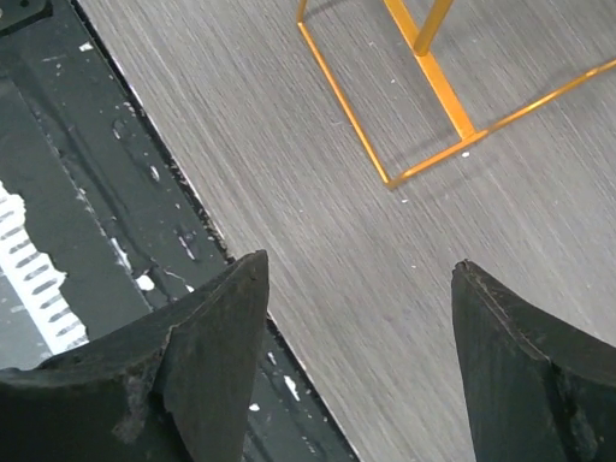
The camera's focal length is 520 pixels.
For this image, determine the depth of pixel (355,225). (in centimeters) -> 38.7cm
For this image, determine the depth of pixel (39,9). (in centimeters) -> 38.9cm
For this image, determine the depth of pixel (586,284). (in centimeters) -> 38.7cm
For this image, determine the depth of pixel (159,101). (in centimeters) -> 39.2cm
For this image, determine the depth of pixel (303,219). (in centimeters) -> 38.6cm
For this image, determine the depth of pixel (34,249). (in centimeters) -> 37.5cm
